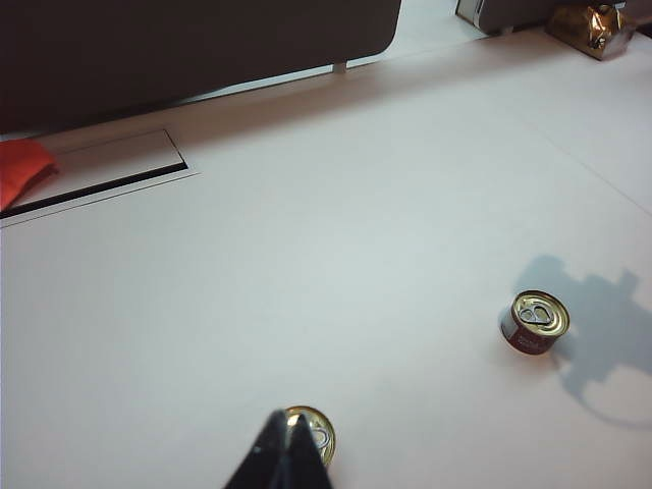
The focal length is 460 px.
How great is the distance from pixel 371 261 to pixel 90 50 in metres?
0.42

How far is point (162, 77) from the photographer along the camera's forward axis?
63.2 cm

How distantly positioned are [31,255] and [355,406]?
1.223 feet

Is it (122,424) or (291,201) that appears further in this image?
(291,201)

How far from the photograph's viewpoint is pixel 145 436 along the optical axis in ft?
1.25

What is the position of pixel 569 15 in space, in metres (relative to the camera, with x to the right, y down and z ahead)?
(0.475, -0.464, 0.936)

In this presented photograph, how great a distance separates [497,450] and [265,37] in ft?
1.96

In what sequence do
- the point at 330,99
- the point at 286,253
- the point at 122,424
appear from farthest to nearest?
the point at 330,99, the point at 286,253, the point at 122,424

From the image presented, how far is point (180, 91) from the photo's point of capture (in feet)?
2.17

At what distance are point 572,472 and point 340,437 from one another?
7.83 inches

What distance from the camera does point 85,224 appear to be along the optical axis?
0.53 metres

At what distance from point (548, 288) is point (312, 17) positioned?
498 millimetres

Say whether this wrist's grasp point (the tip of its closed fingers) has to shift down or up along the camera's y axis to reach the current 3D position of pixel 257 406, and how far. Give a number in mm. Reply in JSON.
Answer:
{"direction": "down", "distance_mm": 104}

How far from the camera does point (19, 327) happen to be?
436 mm

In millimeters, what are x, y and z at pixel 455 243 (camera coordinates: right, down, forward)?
(146, -2, 558)

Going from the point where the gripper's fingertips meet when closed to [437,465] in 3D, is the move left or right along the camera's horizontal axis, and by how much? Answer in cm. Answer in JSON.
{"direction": "right", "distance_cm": 9.5}

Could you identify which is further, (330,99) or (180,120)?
(330,99)

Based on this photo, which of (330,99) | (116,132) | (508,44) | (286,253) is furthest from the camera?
(508,44)

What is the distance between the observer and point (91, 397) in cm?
39.9

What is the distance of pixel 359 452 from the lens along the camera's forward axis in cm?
38.9

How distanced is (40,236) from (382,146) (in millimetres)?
446

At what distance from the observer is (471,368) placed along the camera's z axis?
0.45m

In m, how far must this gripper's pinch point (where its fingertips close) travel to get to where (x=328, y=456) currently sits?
0.25

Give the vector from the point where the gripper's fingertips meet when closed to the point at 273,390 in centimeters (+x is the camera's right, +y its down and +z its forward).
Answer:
(-4.6, 9.3, 32.3)

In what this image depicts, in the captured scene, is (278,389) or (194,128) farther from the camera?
(194,128)

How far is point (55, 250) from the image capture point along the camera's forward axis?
1.634 feet

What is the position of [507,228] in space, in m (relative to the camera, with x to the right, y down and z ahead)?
(0.218, -0.022, 0.583)
